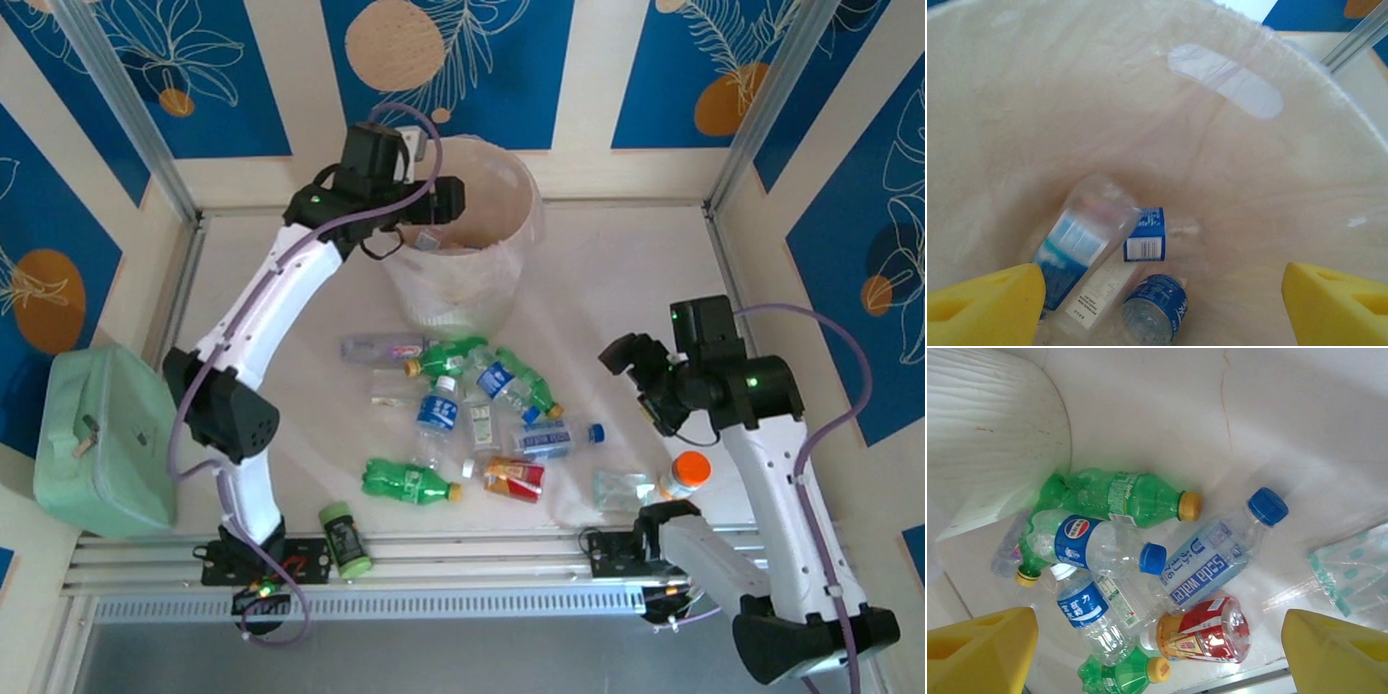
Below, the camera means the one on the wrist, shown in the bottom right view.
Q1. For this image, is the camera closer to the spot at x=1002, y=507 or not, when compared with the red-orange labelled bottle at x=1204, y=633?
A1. No.

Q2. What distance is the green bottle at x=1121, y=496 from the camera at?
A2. 296 mm.

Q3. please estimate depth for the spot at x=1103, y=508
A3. 309 mm.

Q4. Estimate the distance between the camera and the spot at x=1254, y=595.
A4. 307 mm.

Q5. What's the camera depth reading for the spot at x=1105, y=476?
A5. 315 mm.

